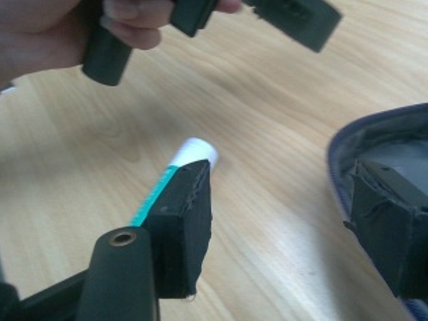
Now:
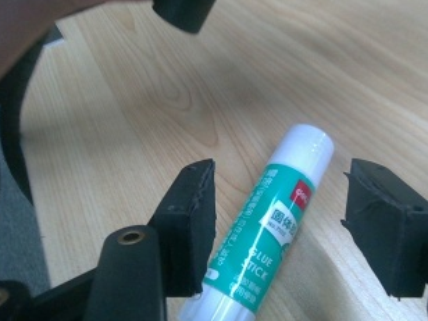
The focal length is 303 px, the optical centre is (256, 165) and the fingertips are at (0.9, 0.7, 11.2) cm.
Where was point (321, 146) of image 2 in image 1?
[207, 152]
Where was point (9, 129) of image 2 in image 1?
out of view
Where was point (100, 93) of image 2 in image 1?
[47, 130]
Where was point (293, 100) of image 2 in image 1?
[199, 123]
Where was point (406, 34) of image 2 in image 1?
[287, 68]
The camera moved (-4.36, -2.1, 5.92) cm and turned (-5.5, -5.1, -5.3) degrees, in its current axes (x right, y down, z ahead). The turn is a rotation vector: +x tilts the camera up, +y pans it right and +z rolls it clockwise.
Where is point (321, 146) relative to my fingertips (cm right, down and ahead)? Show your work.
Same point in image 1: (207, 152)
Lens distortion: small
Corrected for the turn = (207, 152) rotated by (5.5, 5.1, 5.3) degrees = (237, 120)
Disparity in x = 237 − 321 = -84 px
Pixels from centre = 237 − 256 = -19 px
Depth = (focal length × move right − pixels from centre × move ahead) / disparity = (303 × (-4.36) − (-19) × 5.92) / (-84) = (-1321.08 − (-112.48)) / (-84) = -1208.6 / (-84) = 14.4 cm
Right of the camera = (x − centre x) × depth / focal length = (321 − 256) × 14.4 / 303 = 3.1 cm
Down from the camera = (y − centre y) × depth / focal length = (146 − 165) × 14.4 / 303 = -0.9 cm
From the fingertips = (right, down, depth) − fingertips = (3.1, -0.9, 14.4) − (0.9, 0.7, 11.2) = (2.2, -1.6, 3.2) cm
If I closed now, would that point be between the fingertips? no
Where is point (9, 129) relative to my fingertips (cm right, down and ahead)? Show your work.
Same point in image 1: out of view, so can't triangulate
Depth ≈ 18.0 cm
Right of the camera ≈ -14.9 cm
Down from the camera ≈ -2.1 cm
From the fingertips = (right, down, depth) − fingertips = (-14.9, -2.1, 18.0) − (0.9, 0.7, 11.2) = (-15.8, -2.8, 6.8) cm
If I closed now, would that point be between the fingertips? no
